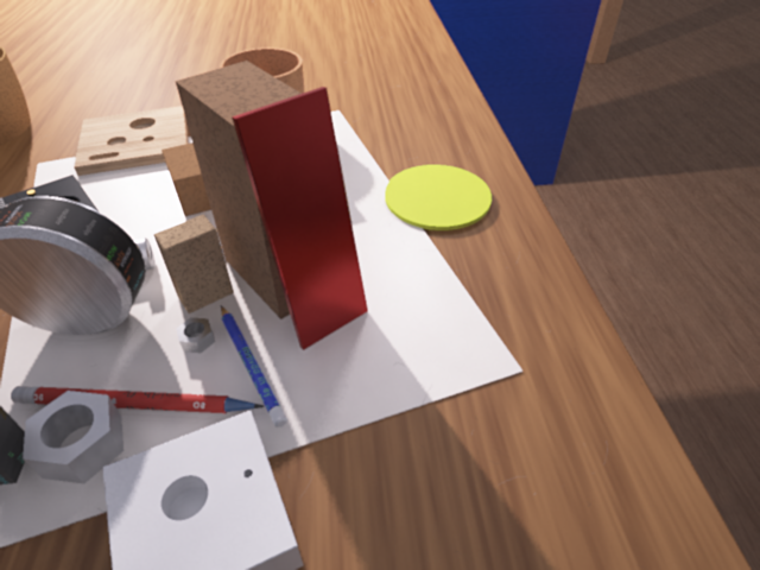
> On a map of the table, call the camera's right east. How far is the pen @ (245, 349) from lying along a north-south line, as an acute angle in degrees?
30
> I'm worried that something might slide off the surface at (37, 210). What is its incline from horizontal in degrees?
5
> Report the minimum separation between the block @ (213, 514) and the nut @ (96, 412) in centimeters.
1.6
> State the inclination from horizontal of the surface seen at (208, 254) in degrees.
90
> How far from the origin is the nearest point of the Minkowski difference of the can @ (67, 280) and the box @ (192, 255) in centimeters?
0.9
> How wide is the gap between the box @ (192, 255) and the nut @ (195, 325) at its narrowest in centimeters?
1.3
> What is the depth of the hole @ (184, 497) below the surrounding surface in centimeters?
1.3
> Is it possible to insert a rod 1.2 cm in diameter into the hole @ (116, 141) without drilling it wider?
yep
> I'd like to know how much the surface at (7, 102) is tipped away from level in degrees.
85
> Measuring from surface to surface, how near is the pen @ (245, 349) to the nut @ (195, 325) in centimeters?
0.8
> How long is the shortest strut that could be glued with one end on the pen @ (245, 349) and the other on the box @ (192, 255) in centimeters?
0.8
